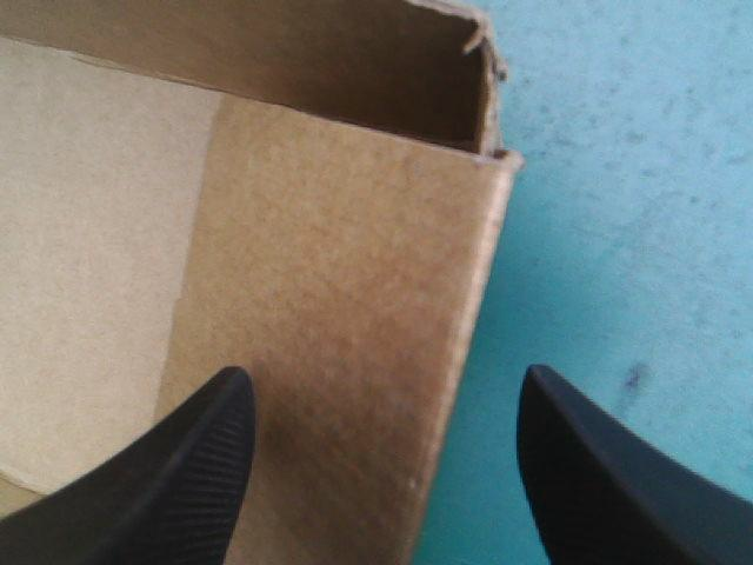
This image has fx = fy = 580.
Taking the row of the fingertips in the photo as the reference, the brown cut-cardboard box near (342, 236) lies above it.
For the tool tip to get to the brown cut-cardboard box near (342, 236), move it 8 mm left, 37 mm up and 2 mm forward.
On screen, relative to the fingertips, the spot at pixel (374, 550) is lower.
